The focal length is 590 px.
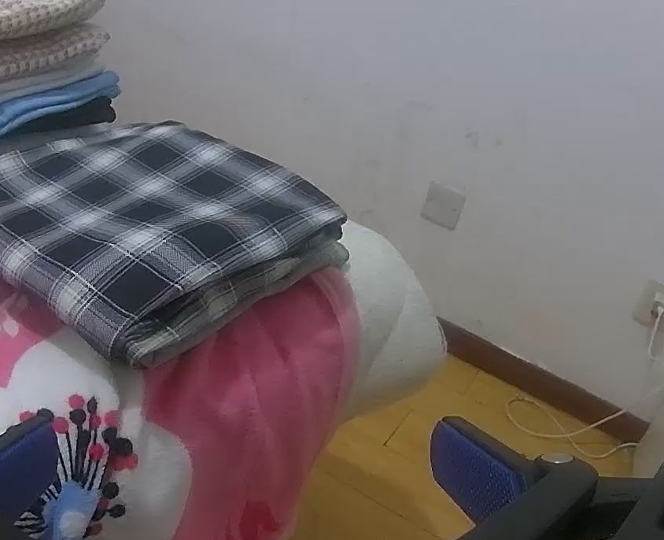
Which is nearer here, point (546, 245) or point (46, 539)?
point (46, 539)

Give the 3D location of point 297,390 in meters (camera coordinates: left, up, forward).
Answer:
(0.026, -0.093, 0.448)

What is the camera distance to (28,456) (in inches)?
3.97

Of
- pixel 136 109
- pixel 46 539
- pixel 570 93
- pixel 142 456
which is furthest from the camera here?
pixel 136 109

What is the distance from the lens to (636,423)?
117.3cm

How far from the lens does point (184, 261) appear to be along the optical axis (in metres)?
0.347

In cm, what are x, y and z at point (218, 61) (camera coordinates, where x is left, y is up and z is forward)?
(27.8, 53.2, 140.4)

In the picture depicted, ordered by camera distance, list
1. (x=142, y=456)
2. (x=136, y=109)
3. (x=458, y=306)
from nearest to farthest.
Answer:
1. (x=142, y=456)
2. (x=458, y=306)
3. (x=136, y=109)

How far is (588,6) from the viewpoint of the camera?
3.178 ft

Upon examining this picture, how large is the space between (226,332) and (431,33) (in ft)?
3.111

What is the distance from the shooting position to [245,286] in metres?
0.387

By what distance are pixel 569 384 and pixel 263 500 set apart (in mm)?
1001

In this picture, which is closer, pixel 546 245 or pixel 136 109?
pixel 546 245

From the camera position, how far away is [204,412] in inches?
14.53

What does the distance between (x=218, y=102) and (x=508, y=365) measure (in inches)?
38.07

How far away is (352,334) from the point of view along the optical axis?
499mm

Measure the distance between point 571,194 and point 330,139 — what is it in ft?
1.829

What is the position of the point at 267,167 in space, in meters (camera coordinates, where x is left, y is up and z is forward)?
(0.052, 0.086, 0.480)

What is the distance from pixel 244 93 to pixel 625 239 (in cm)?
95.0

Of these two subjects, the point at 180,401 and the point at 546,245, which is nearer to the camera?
the point at 180,401

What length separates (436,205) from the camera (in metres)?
1.276

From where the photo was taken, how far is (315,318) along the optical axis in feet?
1.555
